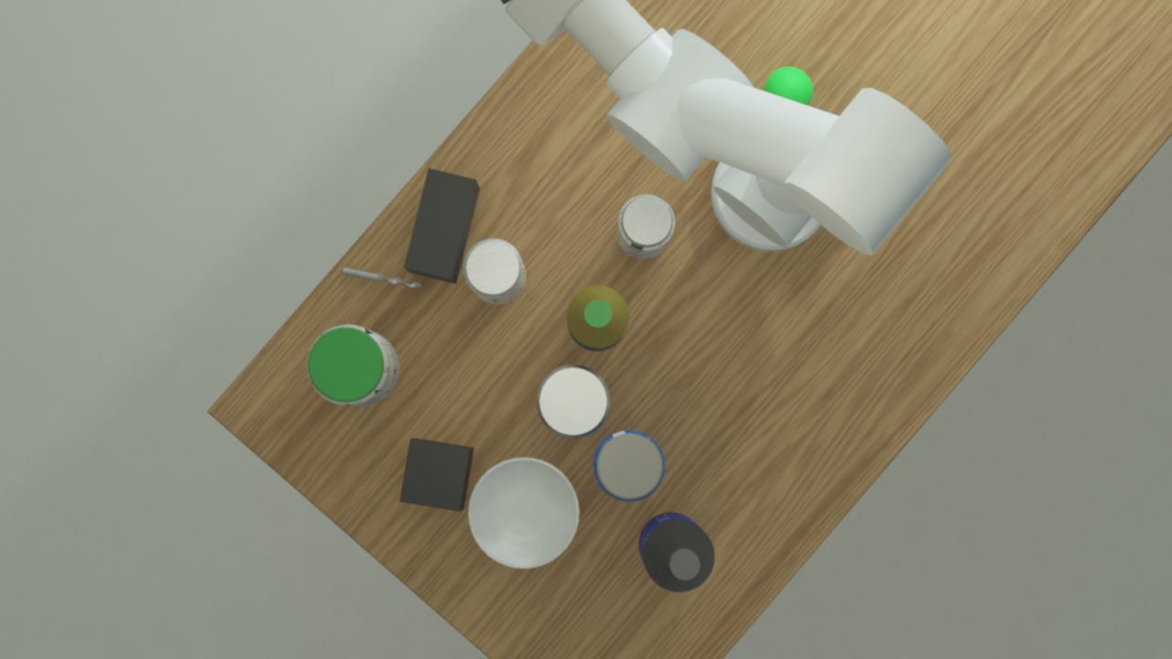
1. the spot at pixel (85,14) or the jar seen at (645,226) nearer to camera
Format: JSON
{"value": "jar seen at (645,226)"}
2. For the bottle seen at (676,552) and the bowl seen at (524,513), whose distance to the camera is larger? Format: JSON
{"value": "bowl"}
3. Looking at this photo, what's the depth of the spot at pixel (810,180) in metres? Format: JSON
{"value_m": 1.65}
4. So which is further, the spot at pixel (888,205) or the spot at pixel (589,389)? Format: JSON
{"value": "spot at pixel (589,389)"}
